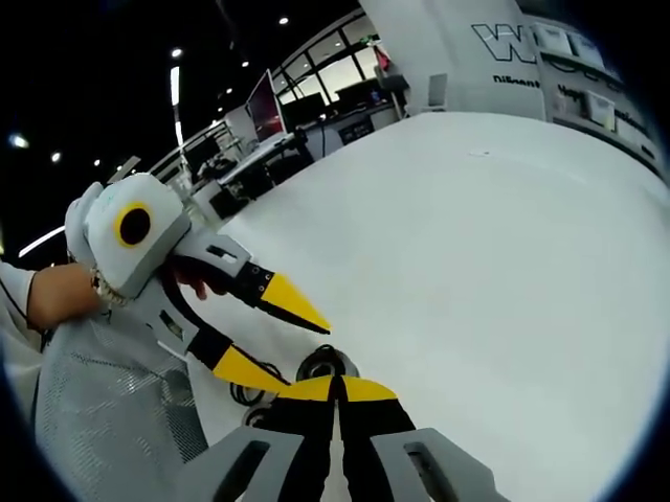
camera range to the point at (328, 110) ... 87 inches
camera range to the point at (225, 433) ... 5 inches
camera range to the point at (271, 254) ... 12 inches
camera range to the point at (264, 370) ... 4 inches
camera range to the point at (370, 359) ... 6 inches
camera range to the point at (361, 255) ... 9 inches
